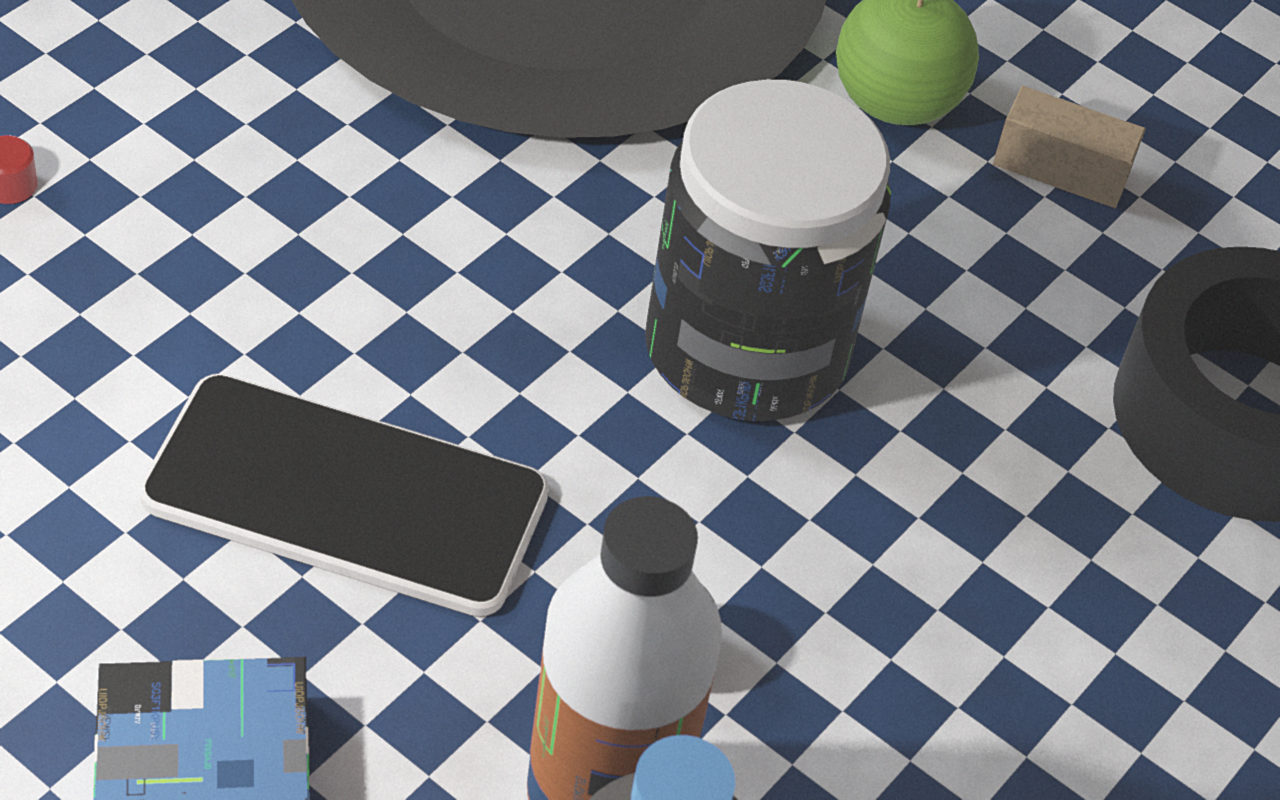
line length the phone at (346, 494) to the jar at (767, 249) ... 193 millimeters
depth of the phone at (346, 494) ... 967 millimeters
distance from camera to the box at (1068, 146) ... 1109 millimeters
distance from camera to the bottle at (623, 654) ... 781 millimeters
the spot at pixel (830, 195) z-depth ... 940 millimeters
